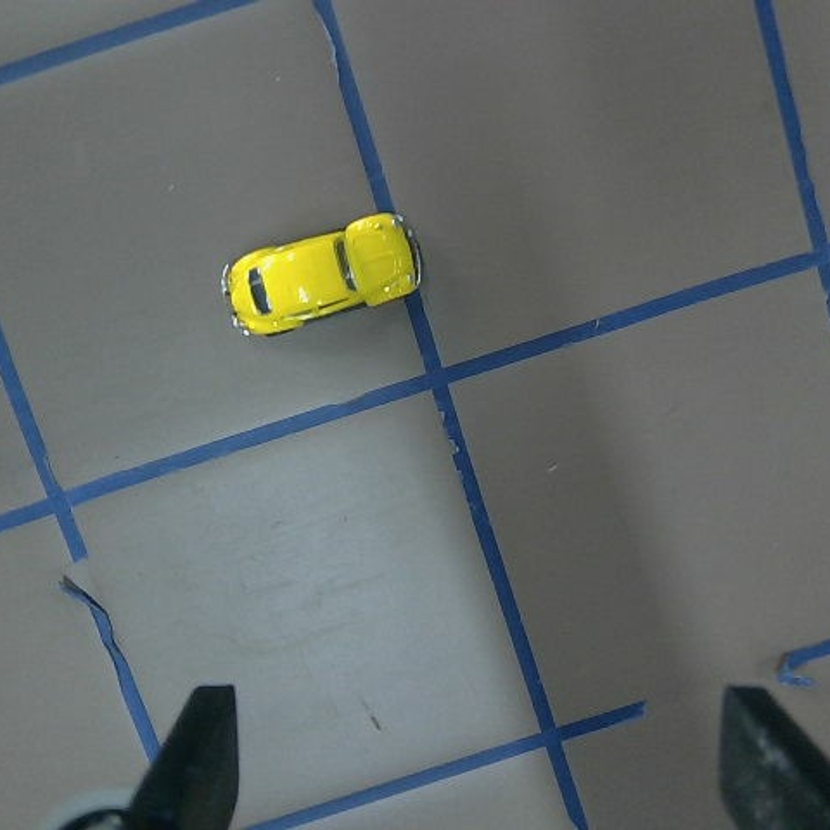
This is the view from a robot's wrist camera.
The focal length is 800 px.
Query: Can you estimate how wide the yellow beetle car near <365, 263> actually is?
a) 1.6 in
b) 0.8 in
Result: a) 1.6 in
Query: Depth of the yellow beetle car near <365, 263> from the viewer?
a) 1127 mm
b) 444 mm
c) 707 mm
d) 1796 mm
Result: b) 444 mm
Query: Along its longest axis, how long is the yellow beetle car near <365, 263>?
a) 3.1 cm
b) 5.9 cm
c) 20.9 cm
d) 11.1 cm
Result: d) 11.1 cm
